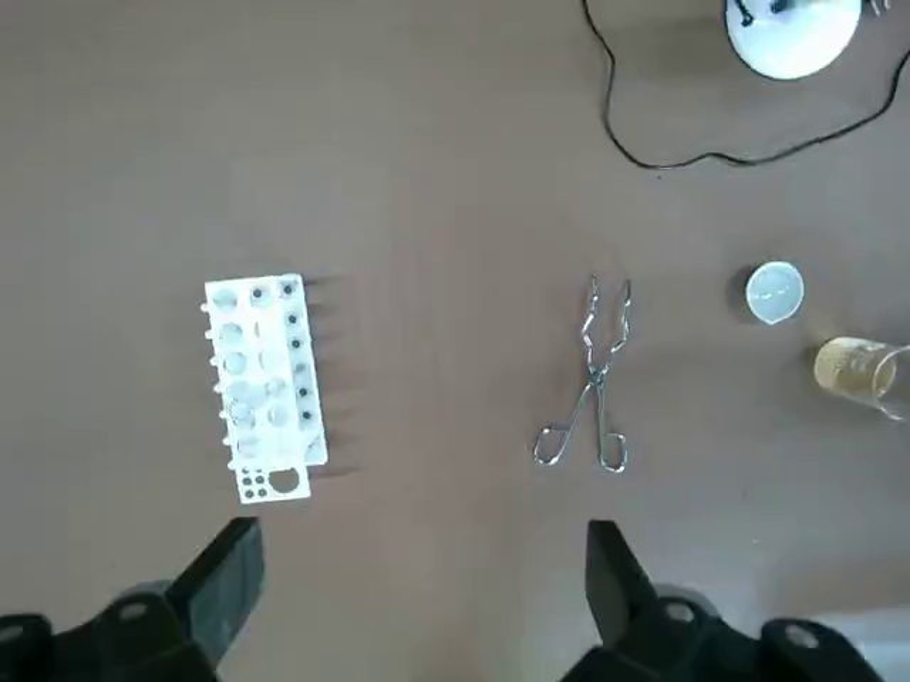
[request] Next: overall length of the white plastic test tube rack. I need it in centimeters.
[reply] About 22.1cm.
